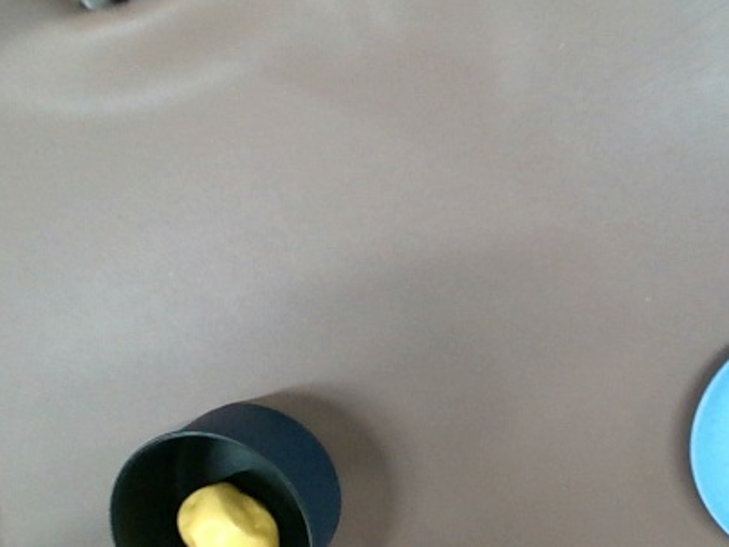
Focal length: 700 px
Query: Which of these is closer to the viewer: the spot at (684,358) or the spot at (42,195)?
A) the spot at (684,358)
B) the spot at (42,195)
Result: A) the spot at (684,358)
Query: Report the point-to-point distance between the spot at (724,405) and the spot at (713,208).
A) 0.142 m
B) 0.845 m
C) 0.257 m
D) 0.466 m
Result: A) 0.142 m
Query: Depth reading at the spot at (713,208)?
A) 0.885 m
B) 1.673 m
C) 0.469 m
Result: C) 0.469 m
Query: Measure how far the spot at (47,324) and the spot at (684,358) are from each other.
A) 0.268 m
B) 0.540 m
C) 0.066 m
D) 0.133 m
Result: B) 0.540 m
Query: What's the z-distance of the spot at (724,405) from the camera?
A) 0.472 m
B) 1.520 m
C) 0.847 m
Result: A) 0.472 m
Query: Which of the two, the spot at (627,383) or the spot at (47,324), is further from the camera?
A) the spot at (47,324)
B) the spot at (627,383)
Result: A) the spot at (47,324)
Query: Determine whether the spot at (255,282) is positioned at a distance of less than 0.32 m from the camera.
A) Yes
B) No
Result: B) No
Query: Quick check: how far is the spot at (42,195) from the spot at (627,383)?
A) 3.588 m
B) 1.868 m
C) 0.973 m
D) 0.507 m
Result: D) 0.507 m
